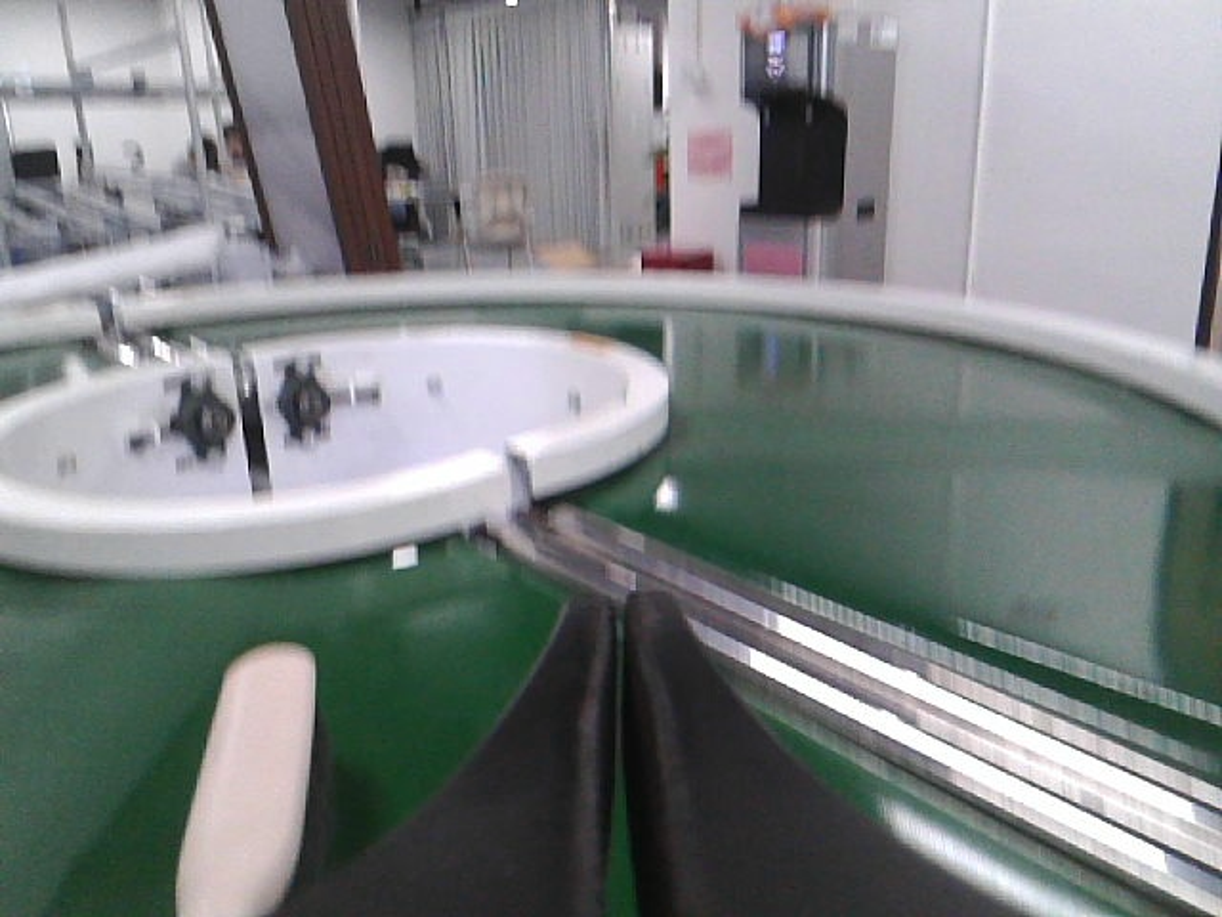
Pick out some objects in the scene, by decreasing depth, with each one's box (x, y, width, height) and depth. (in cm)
black plastic knob: [277, 363, 53, 78]; 111.5 cm
black plastic knob: [170, 380, 67, 80]; 103.1 cm
metal rail: [491, 506, 731, 409]; 44.0 cm

